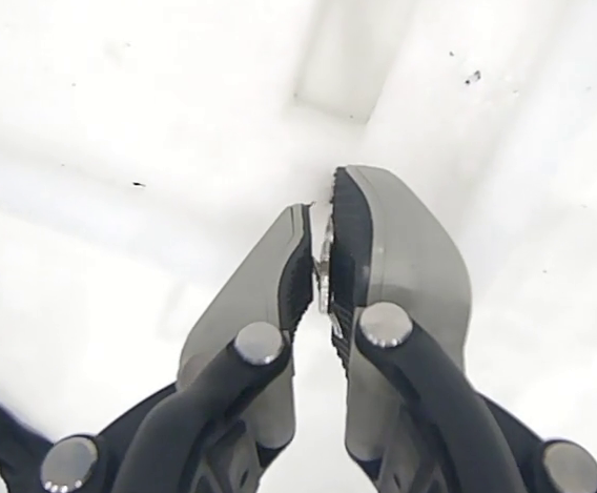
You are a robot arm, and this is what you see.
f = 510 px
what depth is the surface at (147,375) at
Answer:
0.250 meters.
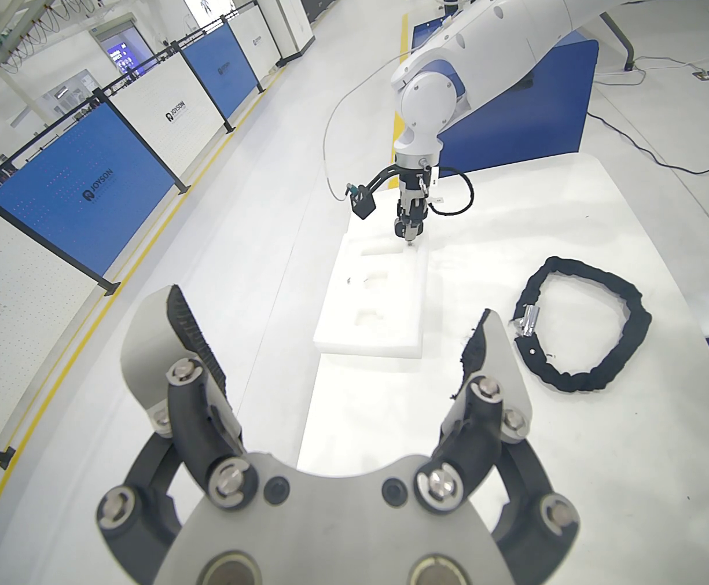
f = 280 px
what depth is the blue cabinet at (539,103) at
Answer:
0.649 meters.
